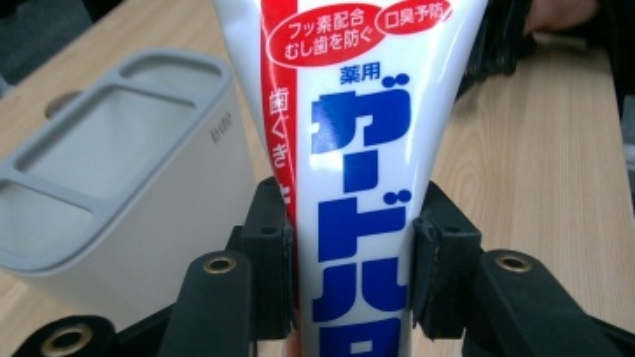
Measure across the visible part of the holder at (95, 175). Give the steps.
Physical size ≈ 12.7 cm
Edges: (30, 279), (235, 105)
Apparent size = sqrt((235 - 30)^2 + (279 - 105)^2) = 269 px
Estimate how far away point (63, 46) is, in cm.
162.1
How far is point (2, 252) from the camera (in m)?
0.151
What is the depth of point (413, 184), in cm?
8.7
